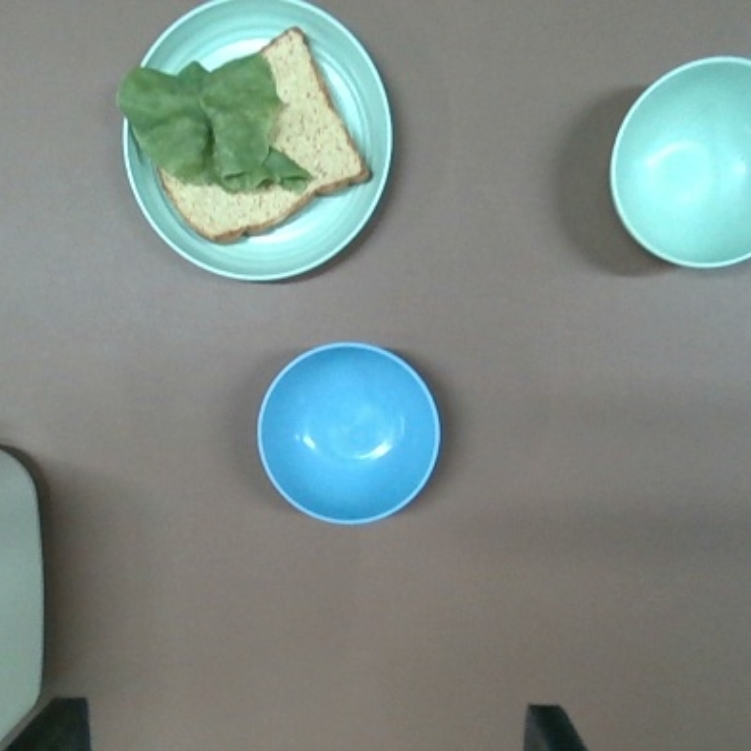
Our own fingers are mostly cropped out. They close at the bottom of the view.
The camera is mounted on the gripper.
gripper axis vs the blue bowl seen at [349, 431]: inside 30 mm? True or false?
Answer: false
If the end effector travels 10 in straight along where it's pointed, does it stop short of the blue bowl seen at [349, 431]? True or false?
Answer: true
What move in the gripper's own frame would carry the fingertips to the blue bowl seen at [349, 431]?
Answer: 5 mm to the right, 52 mm up, 432 mm forward
